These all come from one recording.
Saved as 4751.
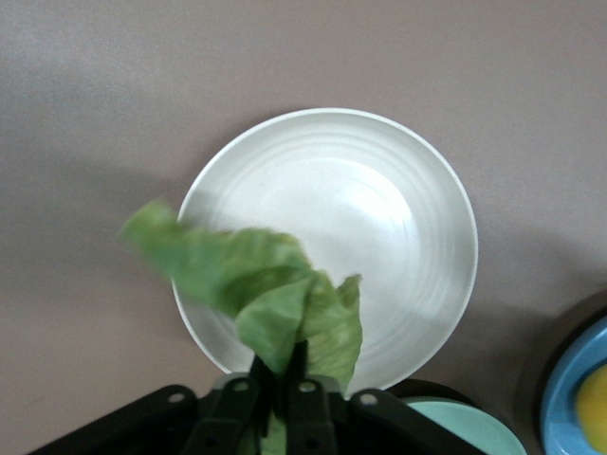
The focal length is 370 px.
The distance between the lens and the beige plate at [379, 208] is 0.25m.
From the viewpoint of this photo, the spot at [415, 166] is 0.24m away.
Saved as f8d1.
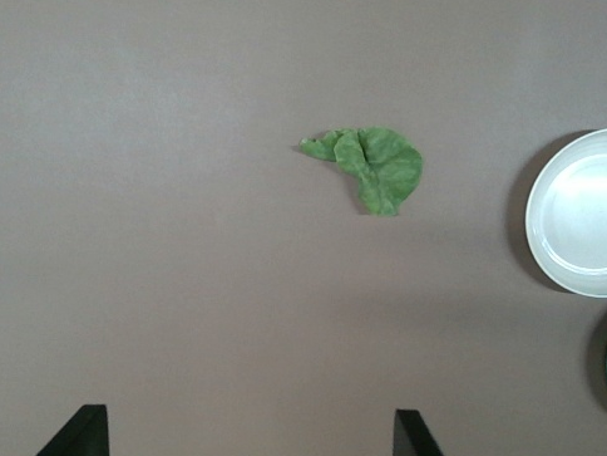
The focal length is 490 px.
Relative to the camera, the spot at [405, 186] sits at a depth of 0.59m.
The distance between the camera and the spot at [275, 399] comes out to 0.62m.
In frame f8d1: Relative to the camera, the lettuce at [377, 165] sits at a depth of 0.58m.
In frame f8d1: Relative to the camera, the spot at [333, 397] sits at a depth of 0.62m.
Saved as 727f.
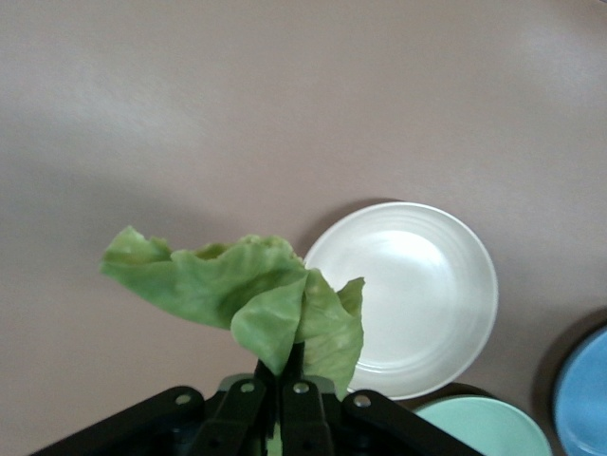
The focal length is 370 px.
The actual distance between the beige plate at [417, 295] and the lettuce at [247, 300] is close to 0.27m.
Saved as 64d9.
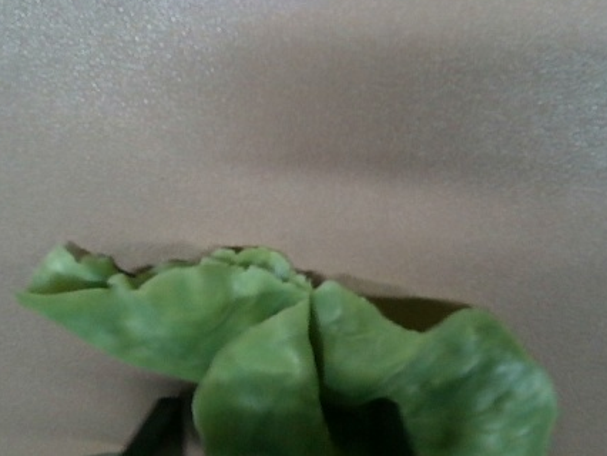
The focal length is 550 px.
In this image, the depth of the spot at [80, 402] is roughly 0.16m.
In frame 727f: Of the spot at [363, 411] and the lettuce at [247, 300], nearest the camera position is the spot at [363, 411].
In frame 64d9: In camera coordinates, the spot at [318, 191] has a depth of 0.14m.
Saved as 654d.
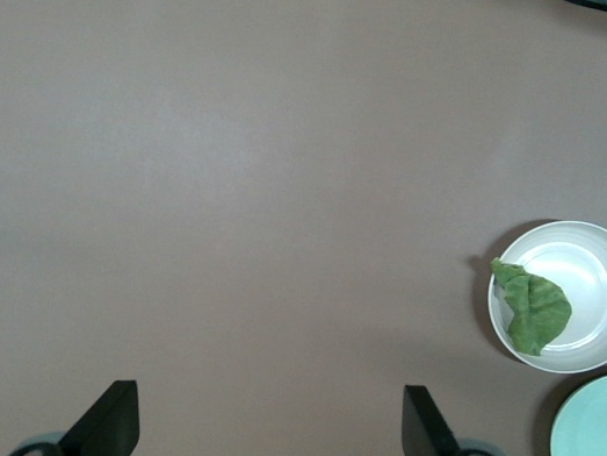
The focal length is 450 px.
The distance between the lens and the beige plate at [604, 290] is 0.59m.
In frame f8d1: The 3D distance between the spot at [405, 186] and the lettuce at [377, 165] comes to 0.04m.
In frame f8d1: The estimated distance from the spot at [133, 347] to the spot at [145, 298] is 0.07m.
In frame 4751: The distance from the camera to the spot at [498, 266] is 0.27m.
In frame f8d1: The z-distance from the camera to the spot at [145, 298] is 0.61m.
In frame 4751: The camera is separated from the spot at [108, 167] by 0.23m.
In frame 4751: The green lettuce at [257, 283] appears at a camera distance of 0.14m.
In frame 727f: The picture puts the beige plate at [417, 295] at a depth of 0.37m.
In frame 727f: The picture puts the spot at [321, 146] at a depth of 0.35m.
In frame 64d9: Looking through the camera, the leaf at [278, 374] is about 0.13m away.
